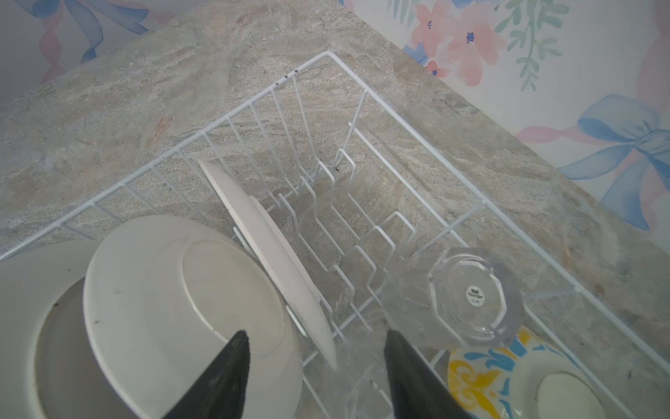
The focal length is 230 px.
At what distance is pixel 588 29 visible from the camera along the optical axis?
0.255 m

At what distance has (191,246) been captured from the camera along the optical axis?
0.558 ft

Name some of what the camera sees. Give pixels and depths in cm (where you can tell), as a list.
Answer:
- white wire dish rack (412, 132)
- yellow-blue bowl (508, 370): 18.9 cm

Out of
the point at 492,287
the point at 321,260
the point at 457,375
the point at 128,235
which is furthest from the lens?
the point at 321,260

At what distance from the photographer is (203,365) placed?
128 mm

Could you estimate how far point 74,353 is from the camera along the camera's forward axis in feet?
0.388

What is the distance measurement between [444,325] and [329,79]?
36.5 centimetres

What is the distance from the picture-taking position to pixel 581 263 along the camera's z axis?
288mm

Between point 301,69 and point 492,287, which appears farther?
point 301,69

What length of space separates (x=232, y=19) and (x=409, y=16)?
314 millimetres

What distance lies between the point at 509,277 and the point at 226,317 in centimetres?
20.1

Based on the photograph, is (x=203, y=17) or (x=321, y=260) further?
(x=203, y=17)

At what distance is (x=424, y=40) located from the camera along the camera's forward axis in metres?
0.390

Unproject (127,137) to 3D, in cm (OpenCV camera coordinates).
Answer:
(-27.9, -10.0, 34.7)

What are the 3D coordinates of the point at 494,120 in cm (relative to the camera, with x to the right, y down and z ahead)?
(27.5, -12.9, 36.2)

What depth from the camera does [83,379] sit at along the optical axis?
11.5 centimetres

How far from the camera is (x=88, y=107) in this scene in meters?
0.366

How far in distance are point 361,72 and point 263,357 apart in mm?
403
